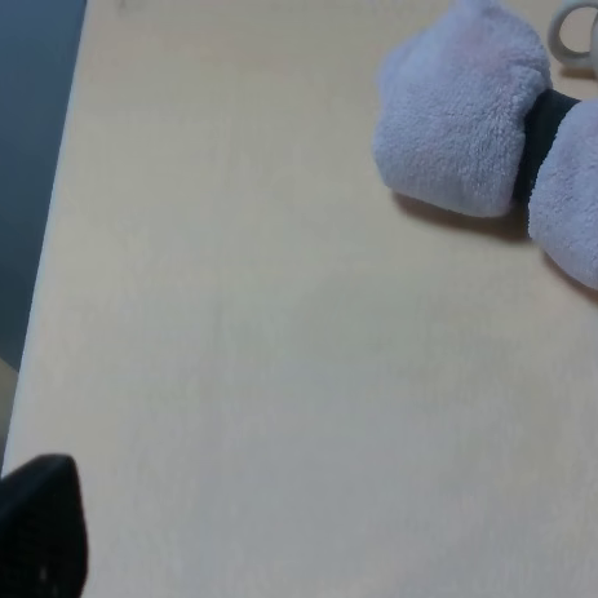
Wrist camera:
For a student exercise: find the displacement, in the gripper frame, from the fingertips to the towel at pixel x=461, y=84. 1.6in to the right, 1.1in up and 11.5in forward to get there.
